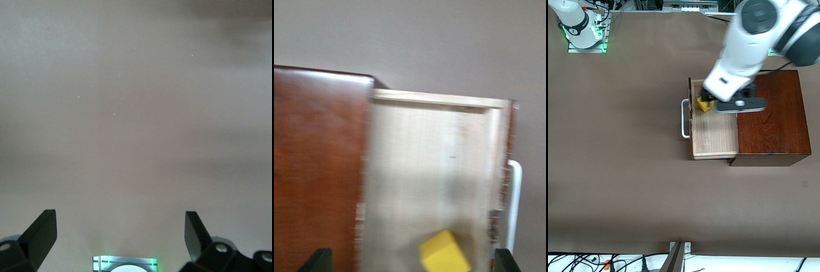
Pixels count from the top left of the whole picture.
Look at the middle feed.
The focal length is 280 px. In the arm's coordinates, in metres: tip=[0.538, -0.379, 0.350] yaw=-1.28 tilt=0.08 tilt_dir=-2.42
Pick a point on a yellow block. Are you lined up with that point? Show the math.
Yellow block: pixel (445, 258)
Spot straight below the gripper: (418, 167)
Error right in the image ≈ 0.034 m
Error up in the image ≈ -0.118 m
Image right, in the arm's axes = (cos(yaw), sin(yaw)) = (cos(-1.28), sin(-1.28)) = (0.287, -0.958)
Image up, in the arm's axes = (-sin(yaw), cos(yaw)) = (0.958, 0.287)
Move = error right · image right + error up · image up = 0.034 · (0.287, -0.958) + (-0.118) · (0.958, 0.287) = (-0.103, -0.066) m
New position = tip + move = (0.538, -0.379) + (-0.103, -0.066) = (0.435, -0.445) m
Distance to move = √((-0.103)² + (-0.066)²) = 0.122 m
Lined up (within 0.02 m)? 0.122 ≥ 0.02, so no
